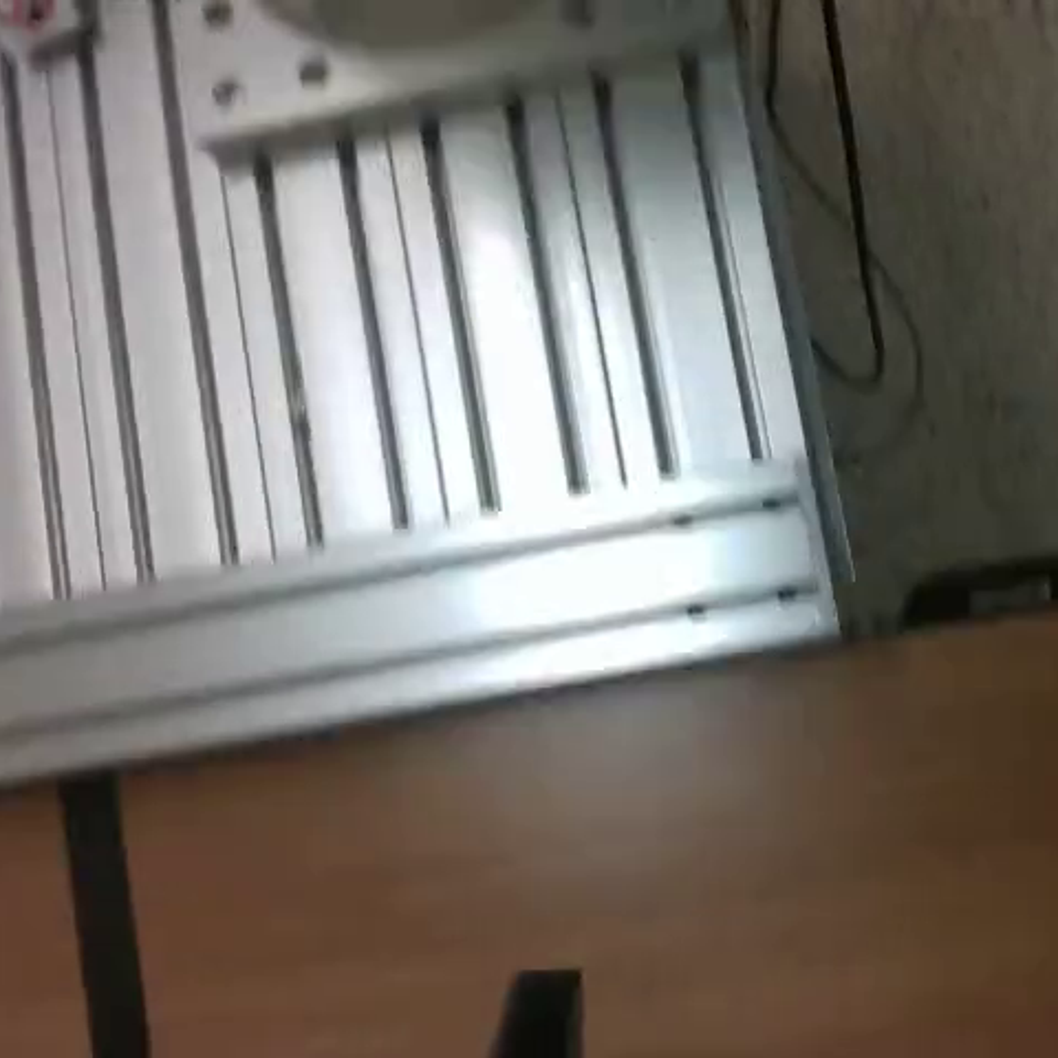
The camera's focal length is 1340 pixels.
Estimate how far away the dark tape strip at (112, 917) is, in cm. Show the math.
Actual size ~ 2.2 cm
Endpoints: (77, 922), (133, 915)
Apparent size = sqrt((133 - 77)**2 + (922 - 915)**2) = 56 px
Distance from the camera = focal length * actual size / apparent size = 1340 * 2.2 / 56 = 52.6 cm
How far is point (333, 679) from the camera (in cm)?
44.8
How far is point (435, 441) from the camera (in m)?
0.450
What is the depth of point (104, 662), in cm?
45.5
